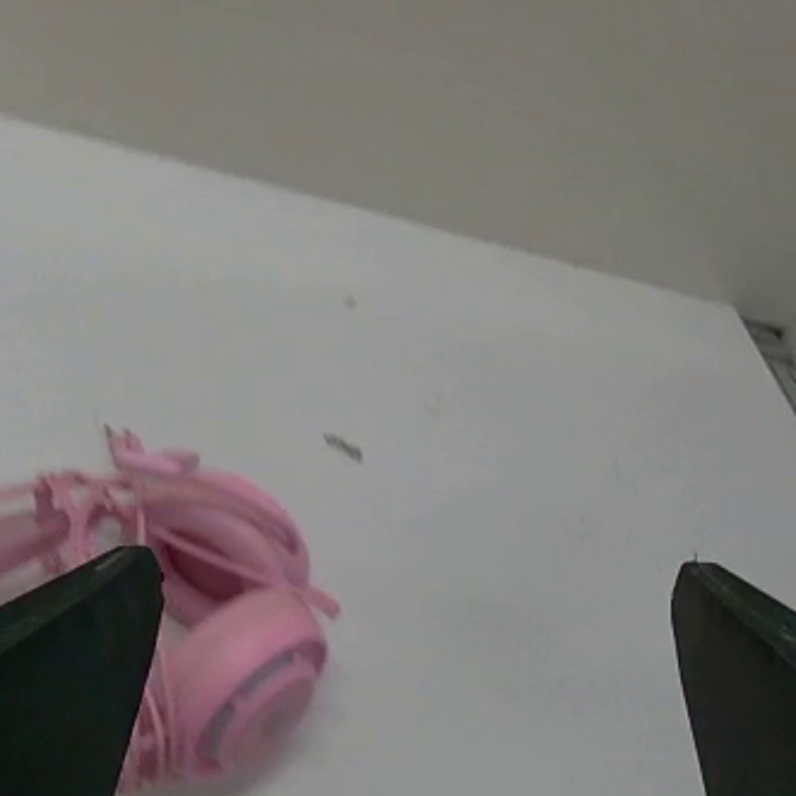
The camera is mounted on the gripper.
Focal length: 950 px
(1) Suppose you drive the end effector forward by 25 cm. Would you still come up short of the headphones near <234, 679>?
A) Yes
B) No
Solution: B)
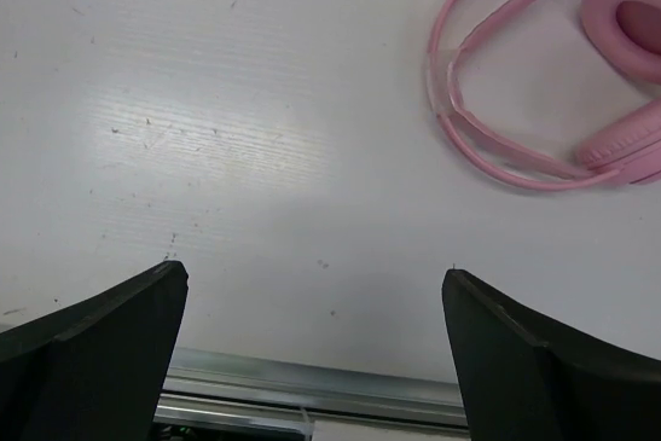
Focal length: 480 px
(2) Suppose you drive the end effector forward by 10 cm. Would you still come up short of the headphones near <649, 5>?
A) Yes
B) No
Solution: A)
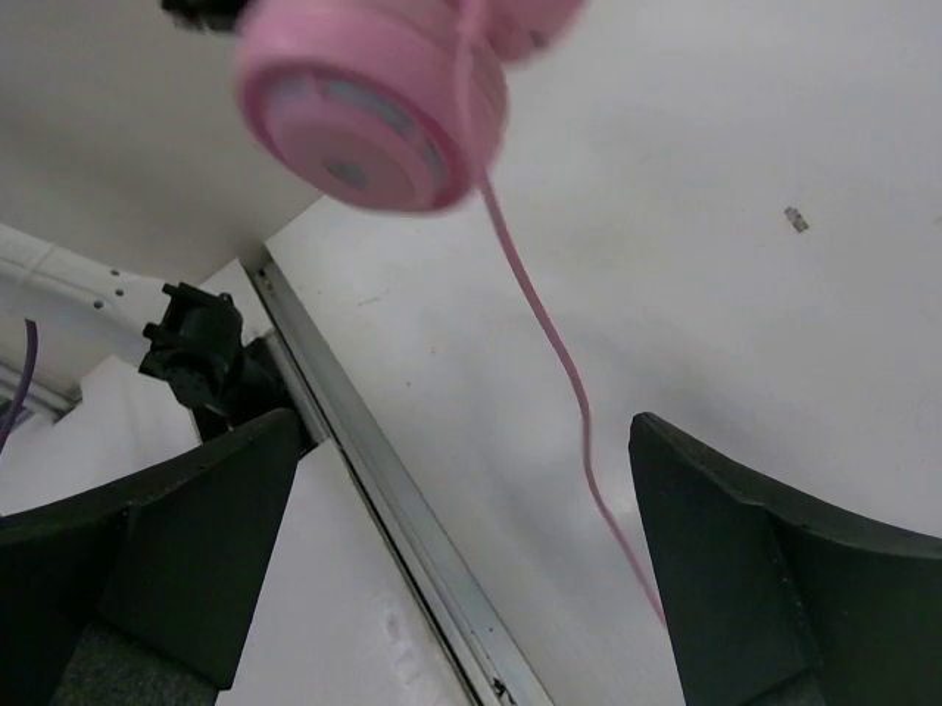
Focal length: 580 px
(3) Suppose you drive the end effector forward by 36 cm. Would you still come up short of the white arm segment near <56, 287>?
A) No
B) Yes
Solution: A)
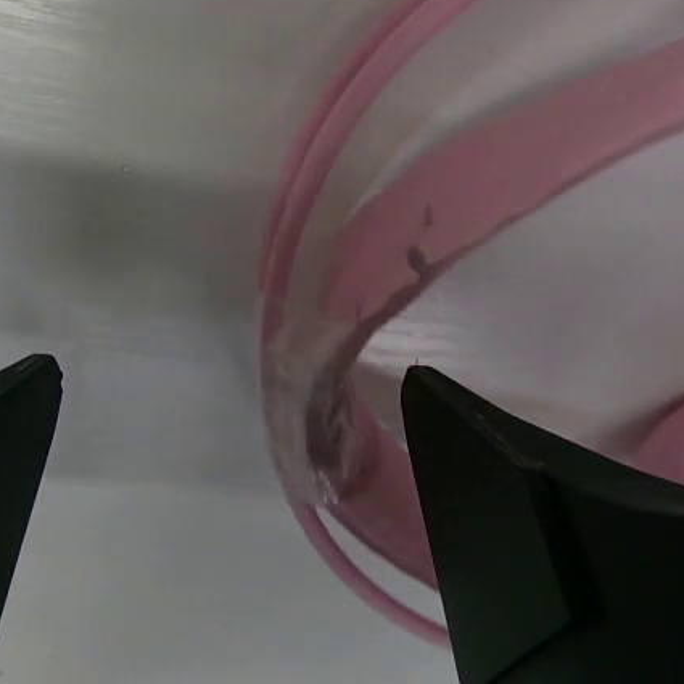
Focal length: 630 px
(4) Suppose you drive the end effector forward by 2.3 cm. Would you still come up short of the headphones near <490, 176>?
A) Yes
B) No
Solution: A)
